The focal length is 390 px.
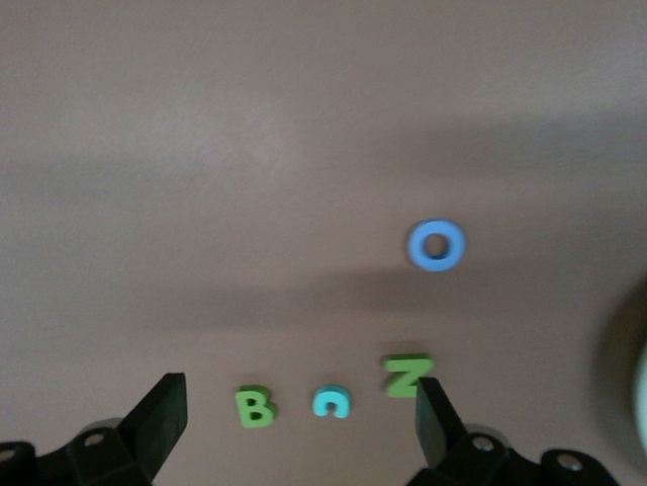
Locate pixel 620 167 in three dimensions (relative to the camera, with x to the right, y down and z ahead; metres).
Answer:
(0.176, -0.048, 0.232)

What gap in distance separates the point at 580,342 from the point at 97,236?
34.0 cm

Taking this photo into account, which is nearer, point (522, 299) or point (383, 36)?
point (383, 36)

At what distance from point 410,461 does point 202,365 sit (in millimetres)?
174

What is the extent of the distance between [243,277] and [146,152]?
0.104 metres

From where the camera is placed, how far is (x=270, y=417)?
0.958 feet

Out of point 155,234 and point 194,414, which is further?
point 194,414

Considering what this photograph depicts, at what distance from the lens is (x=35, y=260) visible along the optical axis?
0.926 feet

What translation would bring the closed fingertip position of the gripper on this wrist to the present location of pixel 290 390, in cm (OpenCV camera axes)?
(-1.6, 4.4, 12.6)

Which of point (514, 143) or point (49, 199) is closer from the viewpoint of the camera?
point (514, 143)

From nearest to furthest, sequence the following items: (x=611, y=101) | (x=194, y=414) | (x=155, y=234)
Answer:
(x=611, y=101)
(x=155, y=234)
(x=194, y=414)

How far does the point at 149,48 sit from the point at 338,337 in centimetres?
22.3

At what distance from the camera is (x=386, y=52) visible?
0.750 ft

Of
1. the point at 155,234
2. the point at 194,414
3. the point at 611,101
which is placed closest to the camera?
the point at 611,101

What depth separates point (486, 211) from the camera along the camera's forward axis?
24.6cm

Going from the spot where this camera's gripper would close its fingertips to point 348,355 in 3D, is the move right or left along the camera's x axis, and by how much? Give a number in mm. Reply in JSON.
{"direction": "right", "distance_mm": 26}

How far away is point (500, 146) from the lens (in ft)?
0.773

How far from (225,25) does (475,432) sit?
0.244 m

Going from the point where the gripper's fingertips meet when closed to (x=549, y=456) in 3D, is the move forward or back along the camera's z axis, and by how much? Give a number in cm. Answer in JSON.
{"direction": "back", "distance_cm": 6.6}

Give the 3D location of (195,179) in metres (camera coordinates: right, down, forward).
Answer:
(-0.086, -0.044, 0.257)

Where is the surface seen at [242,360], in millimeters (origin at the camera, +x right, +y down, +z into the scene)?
(-62, 83, 288)

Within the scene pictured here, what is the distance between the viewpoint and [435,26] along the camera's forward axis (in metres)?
0.223

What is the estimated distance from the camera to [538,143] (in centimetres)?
23.3

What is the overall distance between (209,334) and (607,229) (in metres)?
0.274

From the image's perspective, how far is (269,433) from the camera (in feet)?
0.990

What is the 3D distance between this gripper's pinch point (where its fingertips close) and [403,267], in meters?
0.123

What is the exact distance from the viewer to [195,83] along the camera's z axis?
0.795ft
